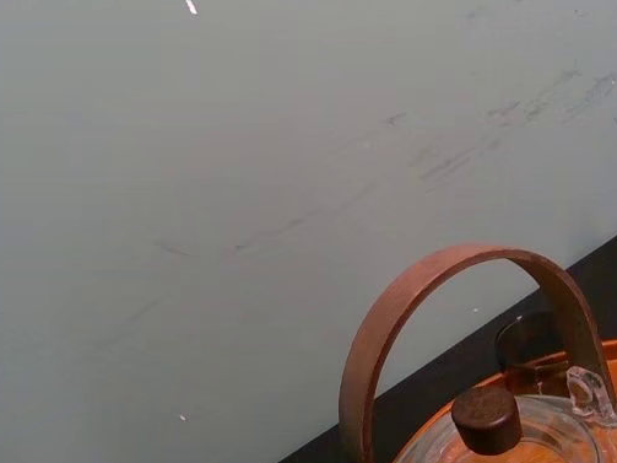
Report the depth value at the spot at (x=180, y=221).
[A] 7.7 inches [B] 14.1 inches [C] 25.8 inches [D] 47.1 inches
B
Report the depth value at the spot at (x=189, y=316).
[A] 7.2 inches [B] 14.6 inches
B
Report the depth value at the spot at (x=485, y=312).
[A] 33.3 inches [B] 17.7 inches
B
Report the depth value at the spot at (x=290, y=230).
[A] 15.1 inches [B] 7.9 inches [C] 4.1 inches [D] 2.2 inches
A
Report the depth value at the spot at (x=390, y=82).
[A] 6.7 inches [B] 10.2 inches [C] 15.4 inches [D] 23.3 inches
C
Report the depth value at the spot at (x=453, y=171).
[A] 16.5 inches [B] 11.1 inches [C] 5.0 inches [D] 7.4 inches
A
